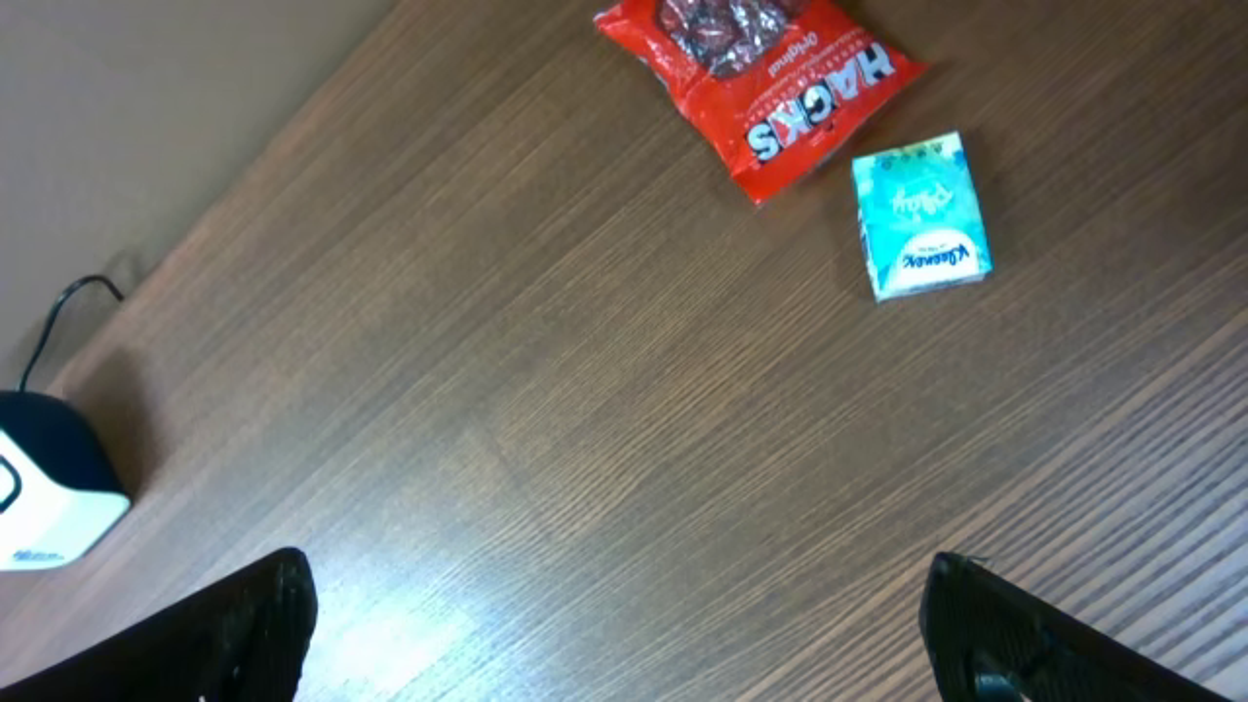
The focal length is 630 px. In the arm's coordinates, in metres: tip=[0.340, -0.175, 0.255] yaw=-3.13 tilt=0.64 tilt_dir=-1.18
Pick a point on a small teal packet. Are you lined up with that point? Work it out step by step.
Small teal packet: pixel (919, 215)
Going straight down, the gripper lands at: (748, 485)
Offset right in the picture: about 0.091 m
Offset up in the picture: about 0.136 m
Picture right, in the arm's axes = (cos(yaw), sin(yaw)) = (cos(-3.13), sin(-3.13)) = (-1.000, -0.012)
Picture up, in the arm's axes = (-sin(yaw), cos(yaw)) = (0.012, -1.000)
Move = offset right * picture right + offset up * picture up = 0.091 * (-1.000, -0.012) + 0.136 * (0.012, -1.000) = (-0.089, -0.137) m
New position = tip + move = (0.340, -0.175) + (-0.089, -0.137) = (0.251, -0.312) m
Length of the move = sqrt((-0.089)^2 + (-0.137)^2) = 0.163 m
Lined up (within 0.02 m)? 0.163 >= 0.02, so no
